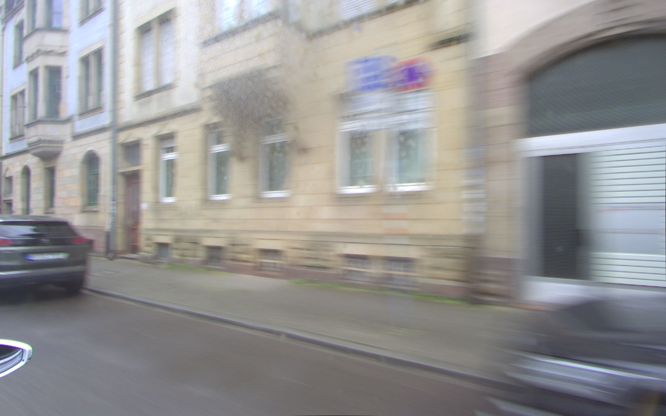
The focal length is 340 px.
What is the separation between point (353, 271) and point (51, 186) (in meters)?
15.9

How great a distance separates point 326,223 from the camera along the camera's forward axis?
7363 mm

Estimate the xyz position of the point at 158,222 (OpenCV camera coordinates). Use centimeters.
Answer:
(-551, 24, 1072)

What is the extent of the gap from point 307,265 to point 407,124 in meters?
4.02

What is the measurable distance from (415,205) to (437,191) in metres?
0.48

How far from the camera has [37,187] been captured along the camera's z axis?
52.5 feet

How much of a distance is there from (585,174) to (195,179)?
29.7 ft

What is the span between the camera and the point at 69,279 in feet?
21.9

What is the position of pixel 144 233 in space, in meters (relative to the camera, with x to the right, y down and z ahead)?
(-6.10, 0.61, 11.01)

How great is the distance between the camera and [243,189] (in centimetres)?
874

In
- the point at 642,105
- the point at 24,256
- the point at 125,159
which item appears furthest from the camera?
the point at 125,159

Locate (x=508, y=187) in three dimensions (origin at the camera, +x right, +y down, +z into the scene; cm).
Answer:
(283, -42, 549)

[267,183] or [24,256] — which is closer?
[24,256]

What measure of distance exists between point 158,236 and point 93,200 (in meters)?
5.47

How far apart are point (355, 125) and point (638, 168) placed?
409cm

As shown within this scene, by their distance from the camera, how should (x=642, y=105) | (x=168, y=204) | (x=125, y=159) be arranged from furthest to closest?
(x=125, y=159), (x=168, y=204), (x=642, y=105)

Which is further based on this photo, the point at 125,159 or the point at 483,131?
the point at 125,159

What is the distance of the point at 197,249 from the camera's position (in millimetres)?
9567

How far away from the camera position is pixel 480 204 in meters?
5.72

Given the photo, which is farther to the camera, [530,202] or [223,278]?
[223,278]

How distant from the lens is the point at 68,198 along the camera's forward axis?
1421cm

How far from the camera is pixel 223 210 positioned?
29.9ft

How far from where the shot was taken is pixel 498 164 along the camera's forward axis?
18.3ft
